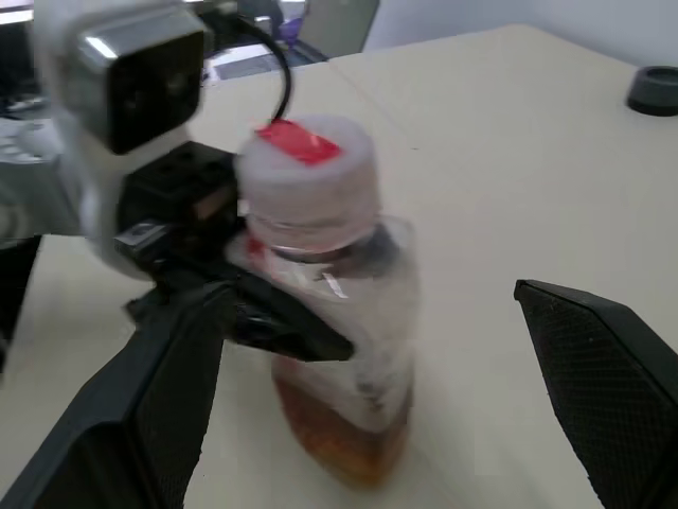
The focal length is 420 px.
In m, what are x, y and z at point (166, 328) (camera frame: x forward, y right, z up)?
(0.072, -0.029, -0.013)

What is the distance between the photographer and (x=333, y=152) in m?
0.10

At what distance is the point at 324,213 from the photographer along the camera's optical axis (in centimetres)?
10.3

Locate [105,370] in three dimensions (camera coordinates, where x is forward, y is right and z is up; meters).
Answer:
(0.064, -0.035, -0.018)

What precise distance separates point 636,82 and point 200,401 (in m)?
0.59

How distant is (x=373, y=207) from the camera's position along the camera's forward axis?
11.1cm

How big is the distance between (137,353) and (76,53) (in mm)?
102

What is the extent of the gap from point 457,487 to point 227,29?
0.746 feet

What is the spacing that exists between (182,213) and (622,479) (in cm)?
13.8

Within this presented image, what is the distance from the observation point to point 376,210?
0.371ft

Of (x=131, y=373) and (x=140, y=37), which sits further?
(x=140, y=37)

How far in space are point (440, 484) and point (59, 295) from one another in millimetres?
312

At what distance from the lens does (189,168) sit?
0.514 ft

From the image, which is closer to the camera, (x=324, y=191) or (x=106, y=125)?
(x=324, y=191)

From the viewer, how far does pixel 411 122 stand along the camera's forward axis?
1.642 feet

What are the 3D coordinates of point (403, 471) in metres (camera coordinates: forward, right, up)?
(0.208, 0.034, -0.108)

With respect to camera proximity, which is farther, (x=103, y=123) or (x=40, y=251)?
(x=40, y=251)

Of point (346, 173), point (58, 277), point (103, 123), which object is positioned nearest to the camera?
point (346, 173)

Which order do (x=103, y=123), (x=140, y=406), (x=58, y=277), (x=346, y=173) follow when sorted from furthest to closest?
(x=58, y=277), (x=103, y=123), (x=346, y=173), (x=140, y=406)

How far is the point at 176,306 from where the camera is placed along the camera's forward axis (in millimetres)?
80

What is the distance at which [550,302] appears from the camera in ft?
0.29

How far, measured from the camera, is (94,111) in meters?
0.13
